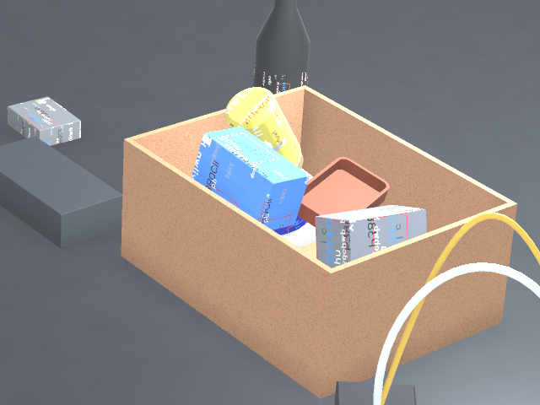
What's the z-distance of the tray seen at (342,190) from the camera, in m?
~2.47m.
How far does the camera sit from point (337,263), in m?
~2.33m.
Depth ordering question: point (311,238) in front of point (338,294) relative to the camera?
No.
